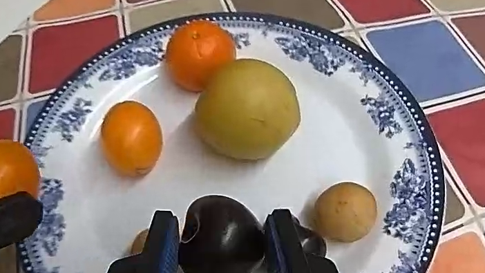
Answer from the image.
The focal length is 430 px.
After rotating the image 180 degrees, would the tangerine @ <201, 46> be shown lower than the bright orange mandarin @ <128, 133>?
yes
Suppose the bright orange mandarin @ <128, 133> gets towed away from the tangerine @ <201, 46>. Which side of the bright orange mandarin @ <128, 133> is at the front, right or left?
left
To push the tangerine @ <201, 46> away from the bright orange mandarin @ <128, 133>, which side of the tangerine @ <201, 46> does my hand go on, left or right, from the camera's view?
left
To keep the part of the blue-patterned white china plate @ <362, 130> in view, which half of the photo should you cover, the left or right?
left
